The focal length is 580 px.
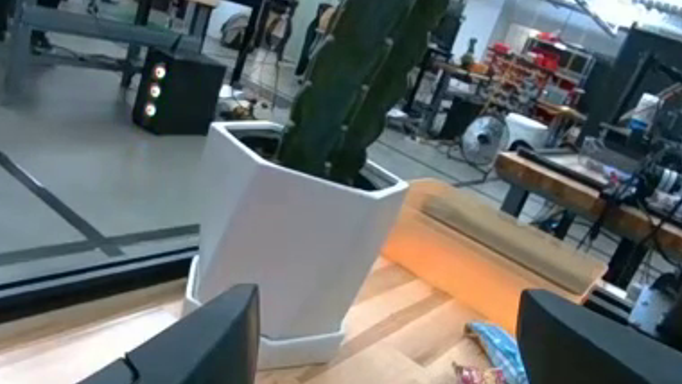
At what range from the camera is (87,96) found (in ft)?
12.371

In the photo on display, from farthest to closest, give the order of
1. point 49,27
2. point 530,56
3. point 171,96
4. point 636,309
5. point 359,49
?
point 530,56
point 171,96
point 49,27
point 636,309
point 359,49

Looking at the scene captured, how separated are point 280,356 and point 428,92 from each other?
15.846 feet

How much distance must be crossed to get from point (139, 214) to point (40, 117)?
1.128m

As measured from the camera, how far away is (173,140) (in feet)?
11.462

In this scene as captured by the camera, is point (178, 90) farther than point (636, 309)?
Yes

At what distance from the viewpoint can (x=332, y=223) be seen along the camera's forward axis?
14.41 inches

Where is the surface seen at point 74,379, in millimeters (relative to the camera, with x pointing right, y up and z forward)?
(-151, -106, 325)

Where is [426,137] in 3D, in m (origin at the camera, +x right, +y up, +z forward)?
(0.725, 0.460, 4.963)

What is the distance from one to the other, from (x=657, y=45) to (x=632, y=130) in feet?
4.210

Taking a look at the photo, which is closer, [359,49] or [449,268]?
[359,49]

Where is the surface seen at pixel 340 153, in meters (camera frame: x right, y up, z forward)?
(0.000, 0.025, 0.387)

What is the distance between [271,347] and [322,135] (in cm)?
14.5

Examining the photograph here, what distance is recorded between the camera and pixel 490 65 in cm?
492.7

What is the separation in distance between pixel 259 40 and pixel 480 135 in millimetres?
1887

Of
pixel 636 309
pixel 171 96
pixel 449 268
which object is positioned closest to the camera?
pixel 449 268

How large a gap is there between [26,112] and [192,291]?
3166 mm

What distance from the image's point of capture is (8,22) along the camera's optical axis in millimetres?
3449

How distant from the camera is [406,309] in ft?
1.826

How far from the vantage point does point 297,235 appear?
367 mm

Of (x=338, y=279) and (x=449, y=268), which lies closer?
(x=338, y=279)

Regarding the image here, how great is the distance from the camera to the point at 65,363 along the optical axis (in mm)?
335

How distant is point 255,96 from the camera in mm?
4508
